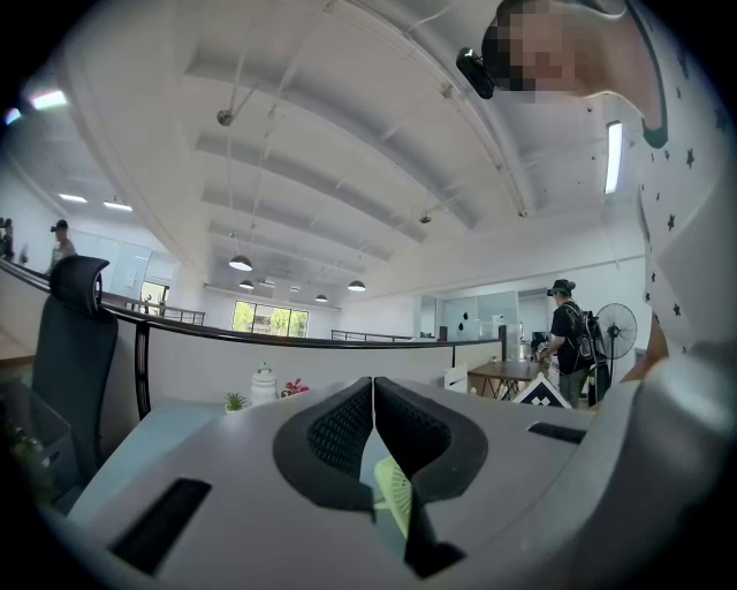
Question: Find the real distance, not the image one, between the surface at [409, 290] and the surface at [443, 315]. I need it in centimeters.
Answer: They're about 159.2 centimeters apart.

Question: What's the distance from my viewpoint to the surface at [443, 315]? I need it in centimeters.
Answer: Roughly 538.2 centimeters.

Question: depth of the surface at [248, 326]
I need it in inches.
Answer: Maybe 188.6 inches.

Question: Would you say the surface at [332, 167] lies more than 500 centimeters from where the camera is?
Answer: No

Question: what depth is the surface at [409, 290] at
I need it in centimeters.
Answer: 487.2 centimeters, roughly.

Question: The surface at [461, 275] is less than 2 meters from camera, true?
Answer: No

